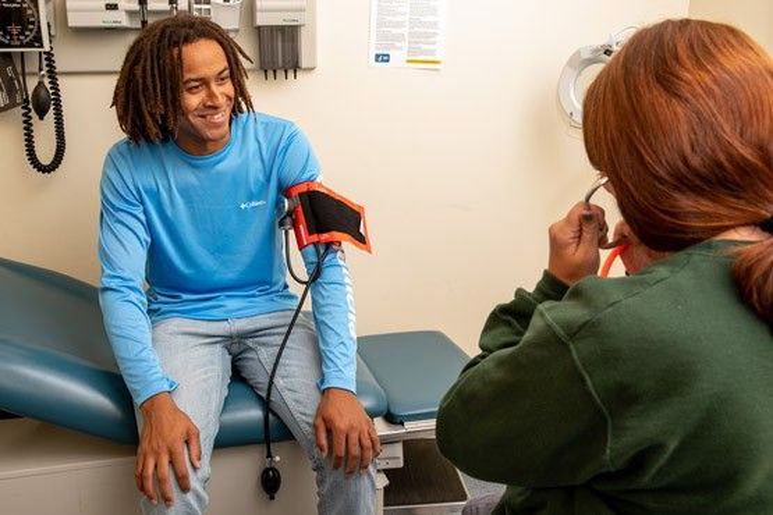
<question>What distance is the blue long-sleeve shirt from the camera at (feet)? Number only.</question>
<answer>7.6</answer>
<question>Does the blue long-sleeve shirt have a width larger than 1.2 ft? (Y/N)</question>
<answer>Y</answer>
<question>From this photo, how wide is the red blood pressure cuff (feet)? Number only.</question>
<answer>0.4</answer>
